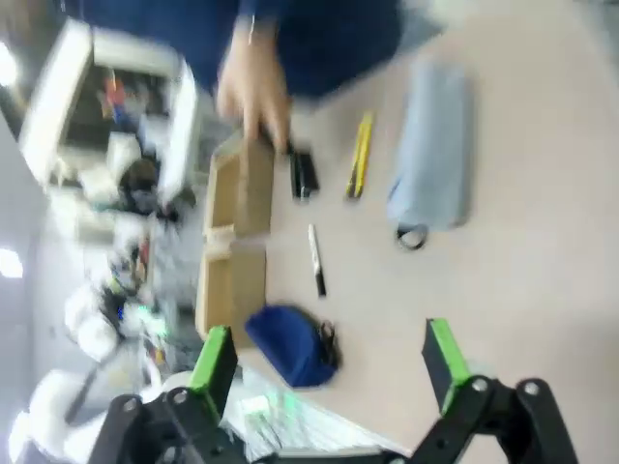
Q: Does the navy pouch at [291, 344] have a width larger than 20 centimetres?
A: Nope.
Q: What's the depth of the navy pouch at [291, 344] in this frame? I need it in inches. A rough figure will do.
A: Somewhere near 23 inches.
